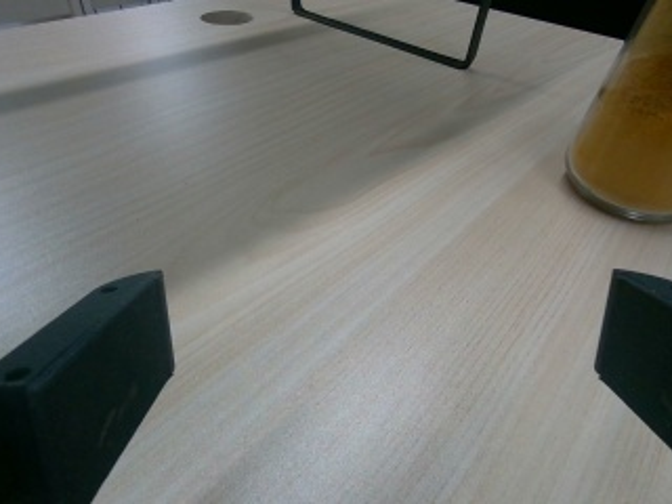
Using depth, how far is point (523, 99) from point (570, 158) (centimetres)?
Measured in 3D, the distance from point (523, 99) to point (570, 158) is 11.7 cm.

Less than 20 cm between the lens and point (343, 66)? (yes/no)
no

Is point (532, 187) further back in the scene than point (452, 127)? (yes/no)
no

Point (343, 66) from point (532, 187), distance (centimetres)?
The straight-line distance between point (343, 66) and point (532, 187) is 20.1 cm.

How long would a straight line from point (261, 145) to point (452, 127) be (centimetres)?
From point (261, 145) to point (452, 127) it is 12.8 cm.

Which is closer: point (211, 460), point (523, 99)?
In the depth comparison of point (211, 460) and point (523, 99), the closer one is point (211, 460).

